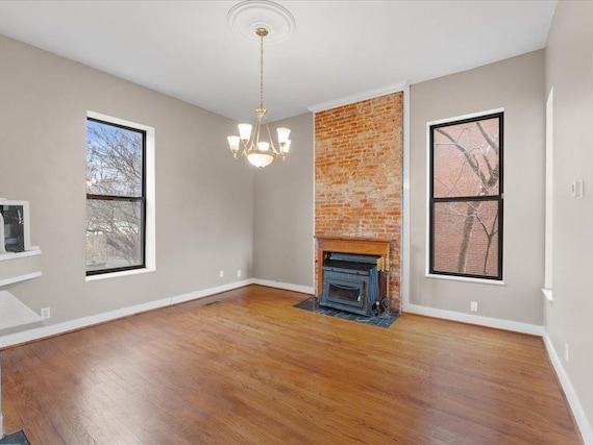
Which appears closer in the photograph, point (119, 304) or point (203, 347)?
point (203, 347)

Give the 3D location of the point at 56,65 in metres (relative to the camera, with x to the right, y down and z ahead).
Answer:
(-2.73, -1.79, 3.42)

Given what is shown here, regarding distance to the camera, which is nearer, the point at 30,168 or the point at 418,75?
the point at 30,168

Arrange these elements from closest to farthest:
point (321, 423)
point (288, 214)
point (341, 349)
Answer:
point (321, 423) < point (341, 349) < point (288, 214)

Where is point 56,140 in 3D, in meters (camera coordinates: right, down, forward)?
(-2.73, -0.94, 3.42)

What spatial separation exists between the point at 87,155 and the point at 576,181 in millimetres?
4875

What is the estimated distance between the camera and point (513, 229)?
3.45 metres

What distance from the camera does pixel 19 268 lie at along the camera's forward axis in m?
2.72

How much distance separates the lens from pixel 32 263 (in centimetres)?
288

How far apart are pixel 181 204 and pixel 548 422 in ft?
15.5

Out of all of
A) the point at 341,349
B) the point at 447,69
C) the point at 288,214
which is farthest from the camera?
the point at 288,214

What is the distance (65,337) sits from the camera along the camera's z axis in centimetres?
334

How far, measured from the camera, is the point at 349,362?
109 inches

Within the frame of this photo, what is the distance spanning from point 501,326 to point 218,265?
14.0ft

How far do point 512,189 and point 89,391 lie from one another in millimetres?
4576

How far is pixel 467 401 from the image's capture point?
2.16m

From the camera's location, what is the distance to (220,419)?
199 centimetres

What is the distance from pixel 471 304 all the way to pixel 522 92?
101 inches

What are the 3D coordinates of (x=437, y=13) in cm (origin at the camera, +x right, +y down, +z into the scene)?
(128, -190, 270)

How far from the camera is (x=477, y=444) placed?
1745 mm

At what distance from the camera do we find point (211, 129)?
203 inches

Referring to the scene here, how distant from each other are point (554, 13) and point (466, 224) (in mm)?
2242

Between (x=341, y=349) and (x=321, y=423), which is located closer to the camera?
(x=321, y=423)
